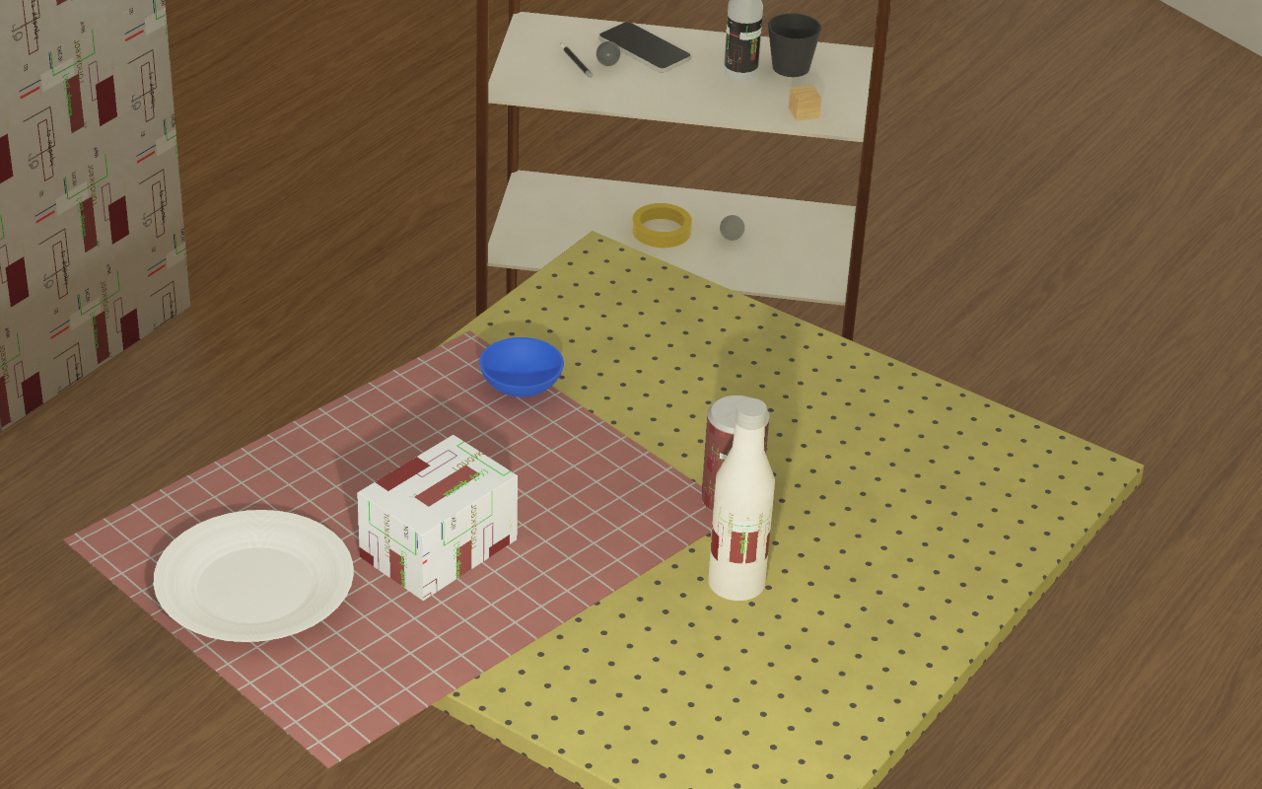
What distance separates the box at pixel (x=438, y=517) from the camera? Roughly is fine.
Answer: 254 centimetres
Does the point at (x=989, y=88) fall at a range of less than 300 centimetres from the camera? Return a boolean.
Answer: false
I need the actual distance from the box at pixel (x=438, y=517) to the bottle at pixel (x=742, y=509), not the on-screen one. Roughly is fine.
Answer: 31 centimetres
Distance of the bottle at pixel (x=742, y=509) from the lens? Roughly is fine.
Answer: 252 centimetres
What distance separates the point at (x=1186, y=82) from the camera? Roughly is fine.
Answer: 534 centimetres
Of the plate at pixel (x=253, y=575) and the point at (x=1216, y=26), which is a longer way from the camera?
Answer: the point at (x=1216, y=26)
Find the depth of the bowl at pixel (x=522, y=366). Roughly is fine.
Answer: 289 centimetres
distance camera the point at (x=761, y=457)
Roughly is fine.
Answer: 251 centimetres
